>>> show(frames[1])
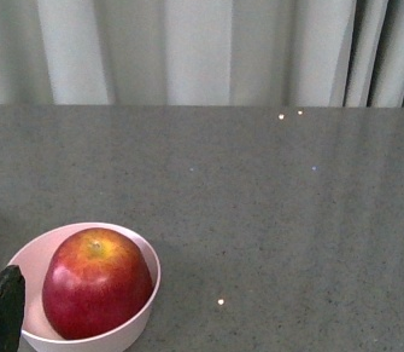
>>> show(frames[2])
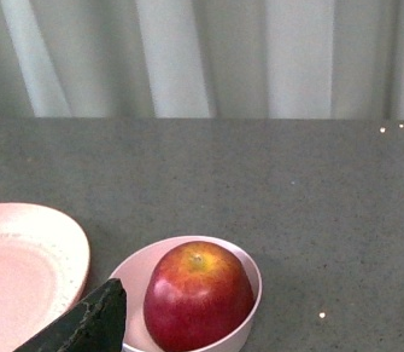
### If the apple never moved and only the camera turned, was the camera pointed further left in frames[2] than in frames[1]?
Yes.

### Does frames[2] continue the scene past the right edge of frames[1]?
No.

